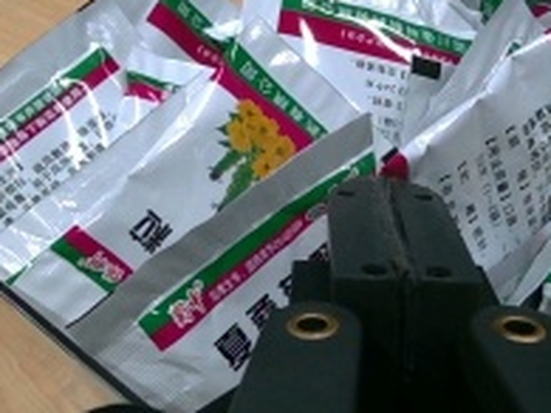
How much more depth does the surface at x=493, y=4 have than the surface at x=478, y=349 (inches)? Roughly is fine.
=> Around 4 inches, I think.
How much more depth does the surface at x=402, y=12 have than the surface at x=365, y=261 (inches)? Roughly is fine.
=> Around 3 inches, I think.
How much more depth does the surface at x=80, y=182 have than the surface at x=478, y=321 (inches)? Roughly is fine.
=> Around 3 inches, I think.
distance camera the green-striped sachet at x=224, y=281
(Unit: inches) Roughly is fine.
=> Maybe 5 inches.
